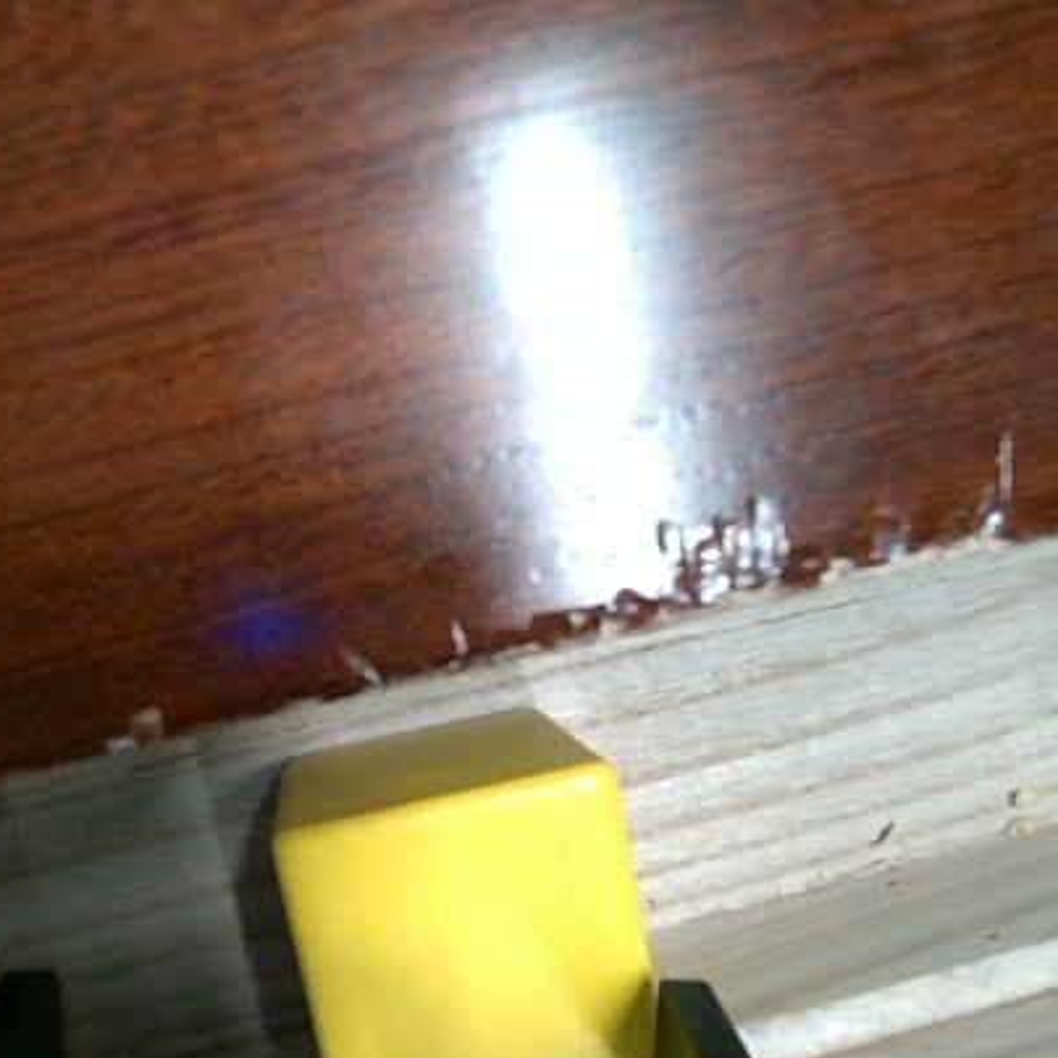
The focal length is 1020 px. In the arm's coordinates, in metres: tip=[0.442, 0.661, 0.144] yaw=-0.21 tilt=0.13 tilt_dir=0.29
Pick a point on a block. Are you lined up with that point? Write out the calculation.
Block: pixel (455, 935)
Where the gripper would land: (367, 1004)
Gap right in the image ~ 0.012 m
Gap up in the image ~ 0.017 m
Image right, in the arm's axes = (cos(yaw), sin(yaw)) = (cos(-0.21), sin(-0.21)) = (0.978, -0.208)
Image up, in the arm's axes = (-sin(yaw), cos(yaw)) = (0.208, 0.978)
Move = gap right * image right + gap up * image up = 0.012 * (0.978, -0.208) + 0.017 * (0.208, 0.978) = (0.015, 0.014) m
Goal = tip + move = (0.442, 0.661) + (0.015, 0.014) = (0.457, 0.675) m
Length of the move = sqrt(0.015**2 + 0.014**2) = 0.021 m
Lined up (within 0.02 m)? 0.021 >= 0.02, so no
